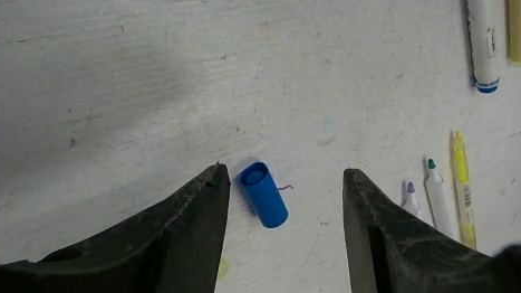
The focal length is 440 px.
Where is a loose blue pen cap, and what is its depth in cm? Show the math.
Position in the image: (264, 194)
Edges: (247, 167), (280, 224)
Size in the image = sqrt((280 - 247)**2 + (224 - 167)**2) = 66 px
Real size ~ 3.3 cm
Depth = focal length * real size / size in the image = 440 * 3.3 / 66 = 22.0 cm
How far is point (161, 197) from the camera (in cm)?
19.1
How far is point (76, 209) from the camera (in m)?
0.171
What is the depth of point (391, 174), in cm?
28.2
